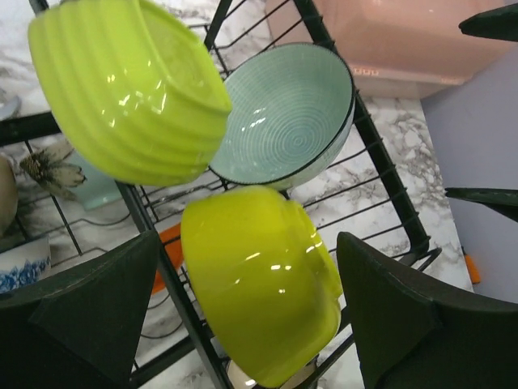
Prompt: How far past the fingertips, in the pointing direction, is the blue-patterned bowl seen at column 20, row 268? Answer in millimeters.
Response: ~35 millimeters.

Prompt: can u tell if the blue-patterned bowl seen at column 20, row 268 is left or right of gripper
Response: Left.

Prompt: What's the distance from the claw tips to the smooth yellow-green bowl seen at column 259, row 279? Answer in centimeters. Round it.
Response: ~2 centimeters.

